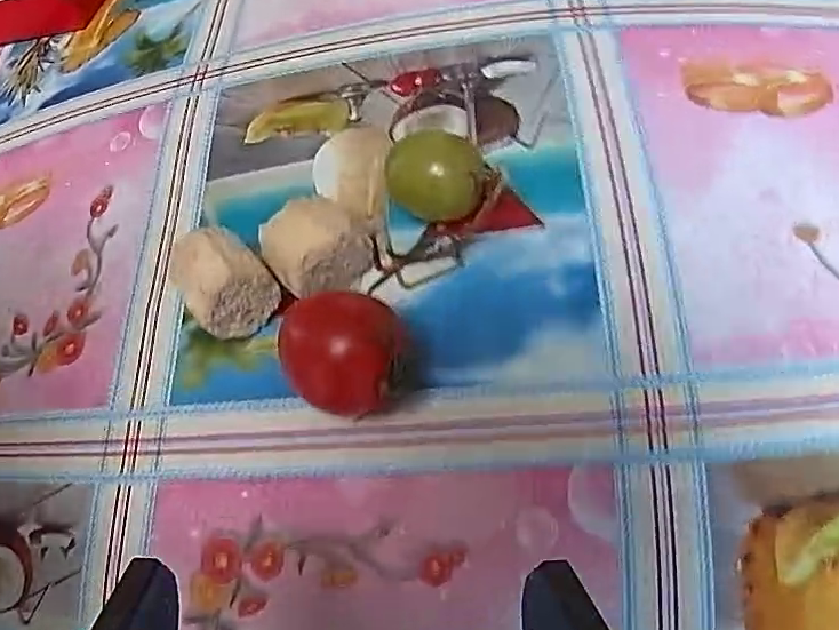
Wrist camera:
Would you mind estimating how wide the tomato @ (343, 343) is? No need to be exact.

3 cm

